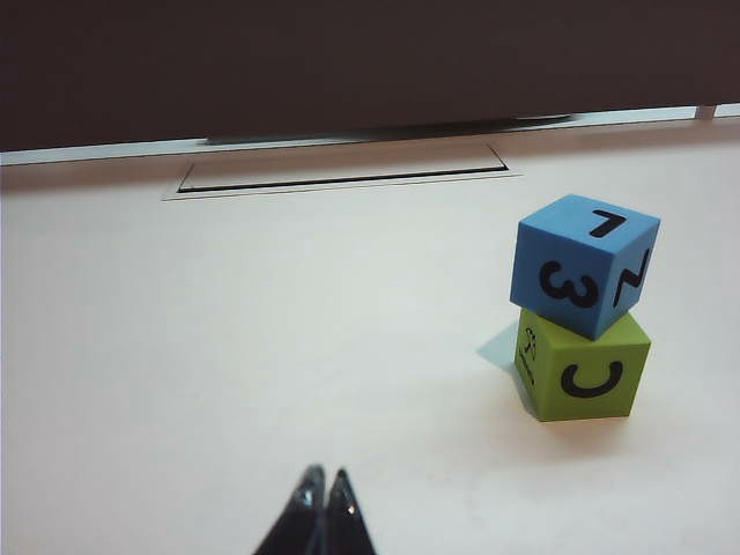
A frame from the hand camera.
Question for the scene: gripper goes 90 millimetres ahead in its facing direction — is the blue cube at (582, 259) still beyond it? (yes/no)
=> Yes
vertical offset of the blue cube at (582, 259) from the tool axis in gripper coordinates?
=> 33 millimetres down
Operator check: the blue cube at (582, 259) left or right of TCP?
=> Right
